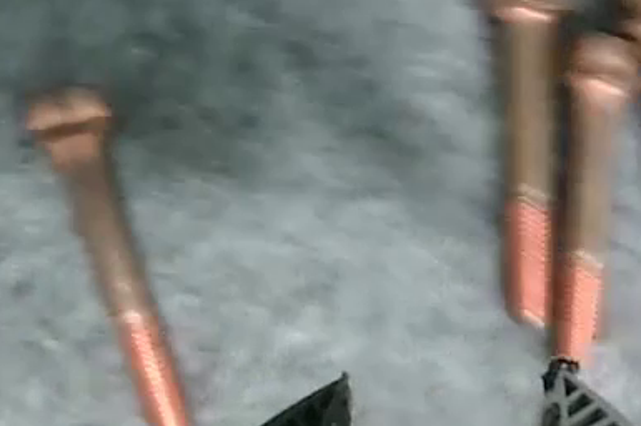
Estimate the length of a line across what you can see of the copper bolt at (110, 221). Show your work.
True span ~ 6.9 cm
Edges: (58, 94), (186, 407)
Span in pixels = sqrt((186 - 58)**2 + (407 - 94)**2) = 338 px
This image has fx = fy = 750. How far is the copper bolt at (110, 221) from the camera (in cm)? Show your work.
Distance from the camera = focal length * true span / span in pixels = 750 * 6.9 / 338 = 15.3 cm
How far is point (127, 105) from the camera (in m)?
0.157
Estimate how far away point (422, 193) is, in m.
0.167
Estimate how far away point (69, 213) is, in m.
0.159
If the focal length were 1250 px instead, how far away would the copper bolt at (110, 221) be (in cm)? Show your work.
Distance from the camera = focal length * true span / span in pixels = 1250 * 6.9 / 338 = 25.5 cm
